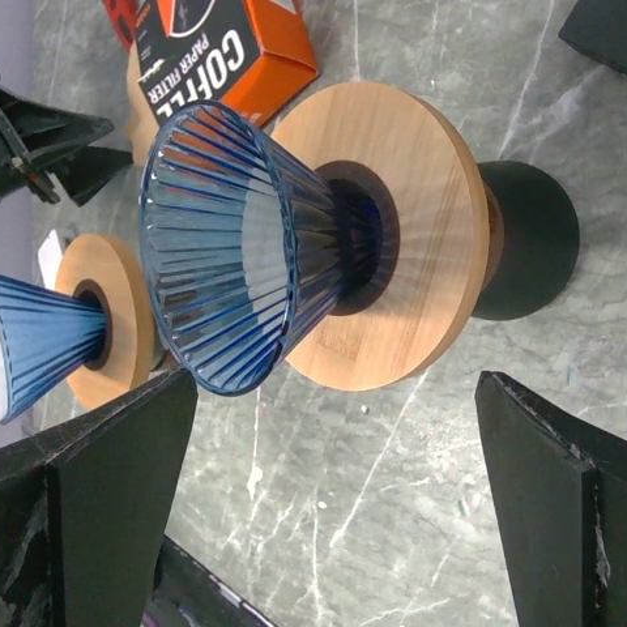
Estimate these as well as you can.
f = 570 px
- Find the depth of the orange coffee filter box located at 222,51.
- That's 0.404 m.
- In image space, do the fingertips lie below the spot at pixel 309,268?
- Yes.
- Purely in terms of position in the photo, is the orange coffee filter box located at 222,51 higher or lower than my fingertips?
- In the photo, the orange coffee filter box located at 222,51 appears higher than the fingertips.
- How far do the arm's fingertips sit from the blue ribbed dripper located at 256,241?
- 0.103 m.
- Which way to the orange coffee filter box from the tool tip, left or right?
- From what I can see, left.
